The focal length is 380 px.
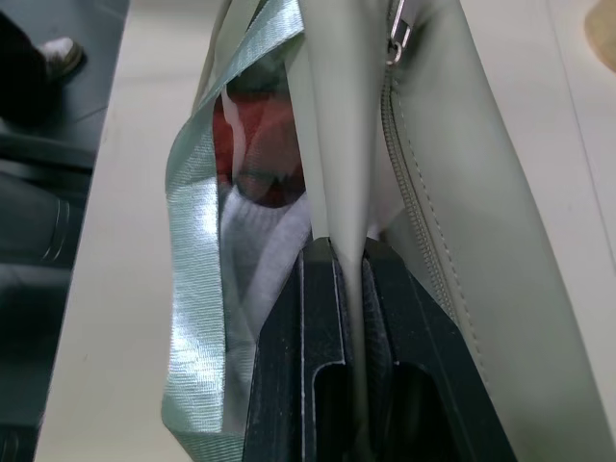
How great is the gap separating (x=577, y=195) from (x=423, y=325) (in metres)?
0.314

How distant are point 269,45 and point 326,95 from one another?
1.38 inches

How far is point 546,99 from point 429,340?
1.179 ft

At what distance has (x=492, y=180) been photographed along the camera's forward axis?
0.302ft

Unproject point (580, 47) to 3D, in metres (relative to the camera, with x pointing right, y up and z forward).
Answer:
(0.271, 0.179, 0.368)

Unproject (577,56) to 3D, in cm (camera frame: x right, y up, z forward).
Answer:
(26.4, 16.8, 36.3)

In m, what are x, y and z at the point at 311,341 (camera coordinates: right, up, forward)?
(0.001, -0.018, 0.061)

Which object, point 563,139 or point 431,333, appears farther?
point 563,139

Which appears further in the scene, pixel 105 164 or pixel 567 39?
pixel 567 39

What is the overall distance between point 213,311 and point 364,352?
6.6 cm

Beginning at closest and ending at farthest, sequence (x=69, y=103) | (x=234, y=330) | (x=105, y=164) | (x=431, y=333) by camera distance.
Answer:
(x=431, y=333) < (x=234, y=330) < (x=105, y=164) < (x=69, y=103)

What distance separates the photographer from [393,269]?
0.238 feet

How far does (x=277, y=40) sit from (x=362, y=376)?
0.294 feet

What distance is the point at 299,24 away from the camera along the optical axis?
10.0 centimetres

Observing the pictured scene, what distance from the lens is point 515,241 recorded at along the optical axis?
88 millimetres

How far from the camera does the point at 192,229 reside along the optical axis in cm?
13.5

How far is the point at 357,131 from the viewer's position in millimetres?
83

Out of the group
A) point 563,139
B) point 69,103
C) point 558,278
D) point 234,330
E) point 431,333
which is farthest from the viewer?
point 69,103

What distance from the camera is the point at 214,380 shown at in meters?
0.110

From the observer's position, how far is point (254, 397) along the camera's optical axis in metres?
0.056

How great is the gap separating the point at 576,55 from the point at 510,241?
1.276 ft

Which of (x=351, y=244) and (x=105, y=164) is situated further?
(x=105, y=164)

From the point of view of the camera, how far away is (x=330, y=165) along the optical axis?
8.4 centimetres
